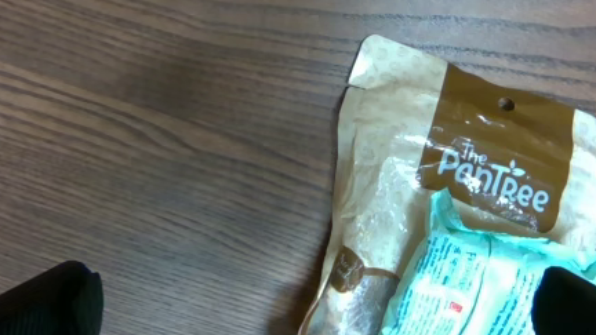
For the slowest grab of the snack bag located at x=535, y=166, should the gripper parked at the right or left edge of the picture be used?
Left
Is a leftward sweep from the image centre the one that risks meeting the snack bag located at x=535, y=166?
No
